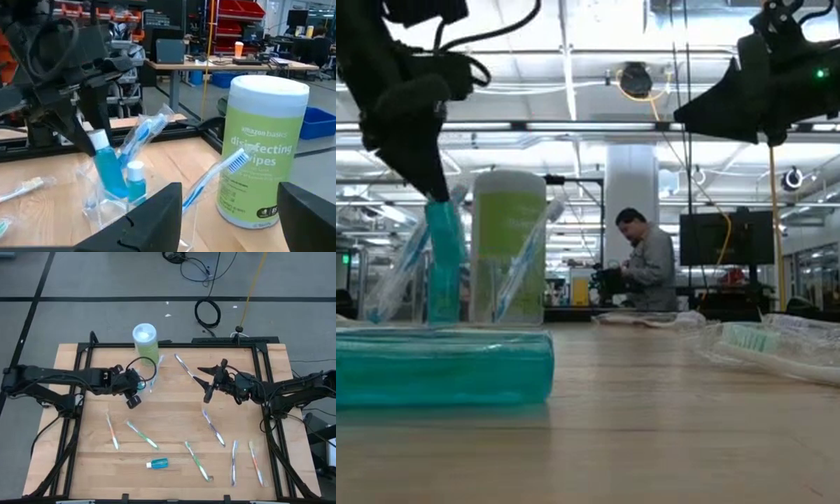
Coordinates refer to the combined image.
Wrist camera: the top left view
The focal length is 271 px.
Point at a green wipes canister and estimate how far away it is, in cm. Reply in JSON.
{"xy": [259, 153], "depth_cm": 35.4}
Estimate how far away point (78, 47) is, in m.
0.266
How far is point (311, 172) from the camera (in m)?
2.321
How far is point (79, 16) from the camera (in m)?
1.892
